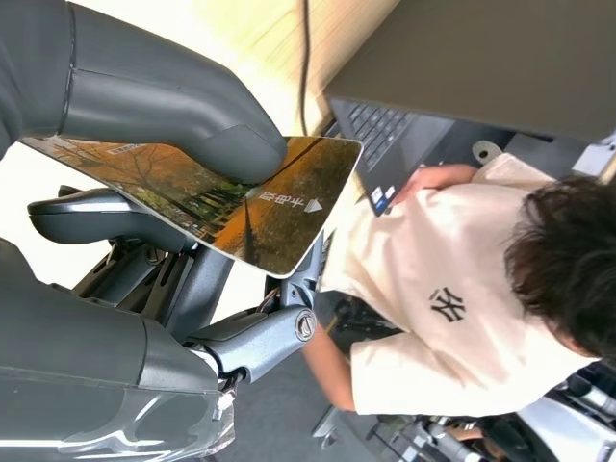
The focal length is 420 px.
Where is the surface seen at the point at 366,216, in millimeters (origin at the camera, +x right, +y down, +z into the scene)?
(130, -33, 952)

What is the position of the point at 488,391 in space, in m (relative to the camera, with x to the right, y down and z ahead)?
(0.305, 0.272, 0.719)

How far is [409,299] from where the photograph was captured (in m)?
0.85

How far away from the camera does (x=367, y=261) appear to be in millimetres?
945

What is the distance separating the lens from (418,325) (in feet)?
2.70

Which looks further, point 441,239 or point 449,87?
point 441,239

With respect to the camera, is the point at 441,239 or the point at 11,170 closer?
the point at 11,170

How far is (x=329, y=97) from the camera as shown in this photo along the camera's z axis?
430 millimetres

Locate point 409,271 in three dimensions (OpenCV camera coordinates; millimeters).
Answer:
(209, 85, 878)

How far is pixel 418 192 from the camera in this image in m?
0.93

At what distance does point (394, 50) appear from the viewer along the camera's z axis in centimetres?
40.7

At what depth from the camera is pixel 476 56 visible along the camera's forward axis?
34.1 centimetres

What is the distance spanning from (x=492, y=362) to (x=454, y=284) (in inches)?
6.01

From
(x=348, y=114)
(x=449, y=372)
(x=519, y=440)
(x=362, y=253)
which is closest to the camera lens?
(x=348, y=114)

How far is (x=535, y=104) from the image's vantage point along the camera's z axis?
285 mm

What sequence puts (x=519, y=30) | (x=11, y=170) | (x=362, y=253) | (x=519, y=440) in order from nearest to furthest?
1. (x=11, y=170)
2. (x=519, y=30)
3. (x=362, y=253)
4. (x=519, y=440)

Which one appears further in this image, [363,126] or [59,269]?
[363,126]

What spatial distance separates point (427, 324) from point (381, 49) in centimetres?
55.1

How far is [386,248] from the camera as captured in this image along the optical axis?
3.060 ft

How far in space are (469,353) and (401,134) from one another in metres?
0.41

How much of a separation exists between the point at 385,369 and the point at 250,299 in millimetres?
366

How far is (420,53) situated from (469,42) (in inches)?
1.70

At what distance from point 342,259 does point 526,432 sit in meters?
1.39
